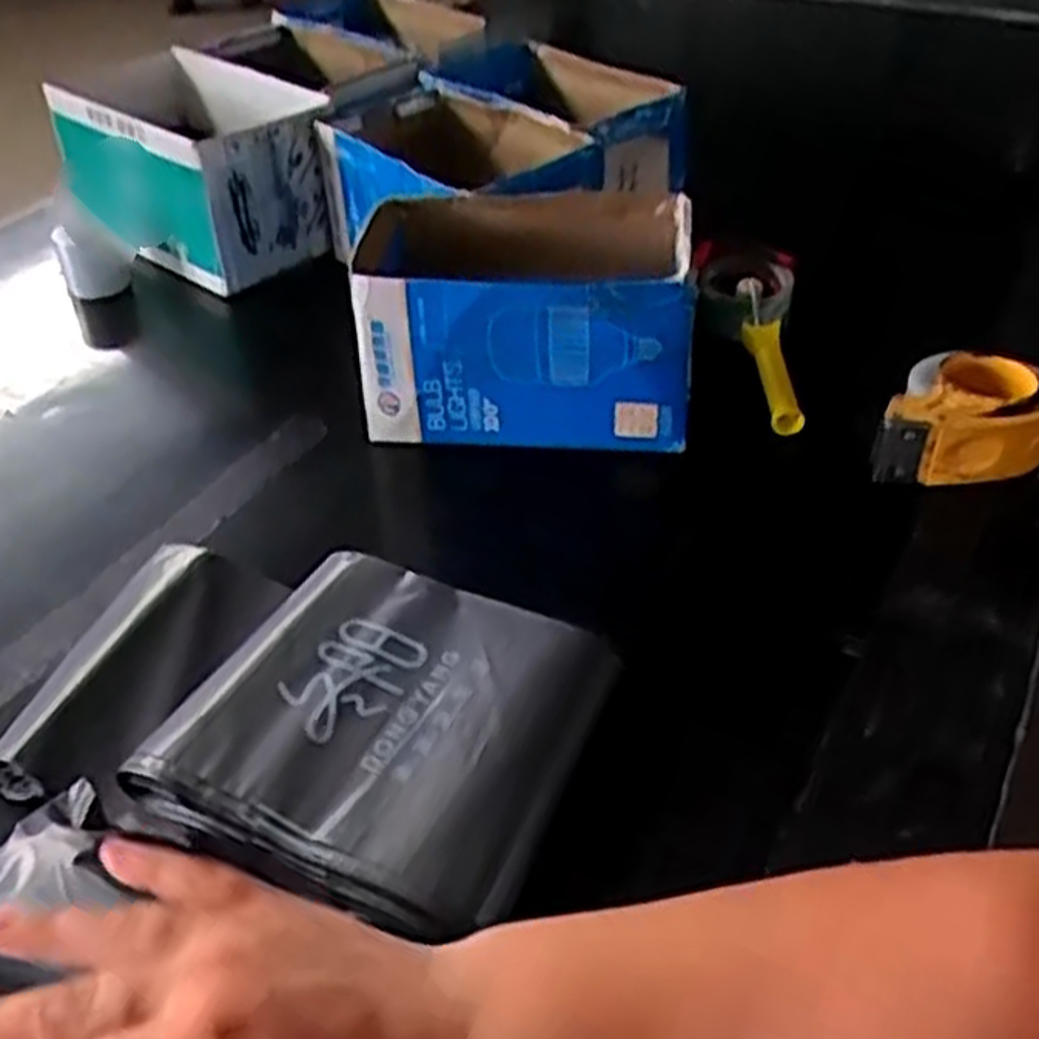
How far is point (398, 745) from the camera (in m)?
0.644
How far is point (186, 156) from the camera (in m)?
1.143
